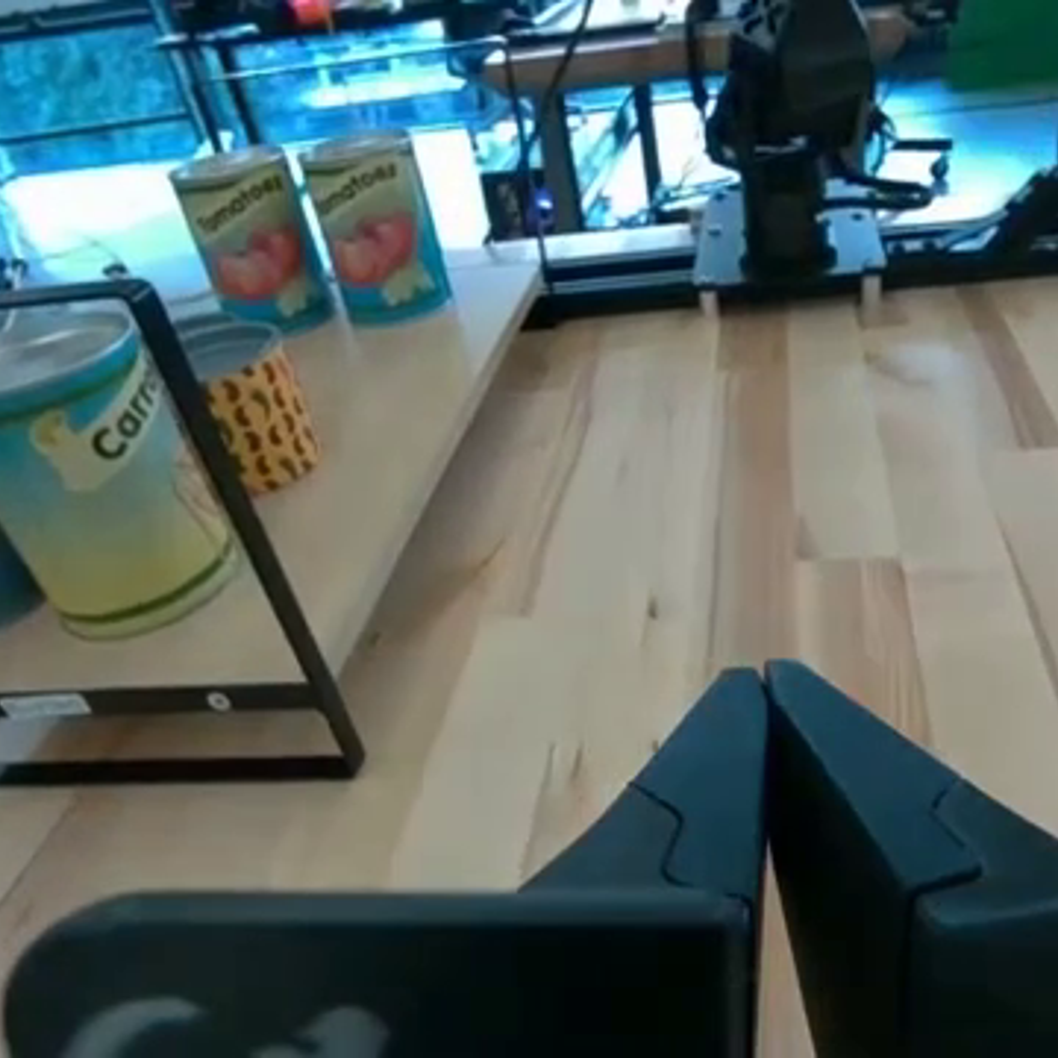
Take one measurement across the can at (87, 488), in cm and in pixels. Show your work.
Actual span ≈ 11.1 cm
Opposite edges: (11, 329), (153, 626)
Span in the image = √((153 - 11)² + (626 - 329)²) = 329 px
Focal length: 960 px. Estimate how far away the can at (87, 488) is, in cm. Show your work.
Distance from the camera = focal length × actual span / span in the image = 960 × 11.1 / 329 = 32.4 cm
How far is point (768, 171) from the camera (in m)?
0.606
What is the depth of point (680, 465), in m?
0.489
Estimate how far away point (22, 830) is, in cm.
33.8
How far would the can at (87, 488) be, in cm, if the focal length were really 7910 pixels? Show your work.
Distance from the camera = focal length × actual span / span in the image = 7910 × 11.1 / 329 = 266.9 cm
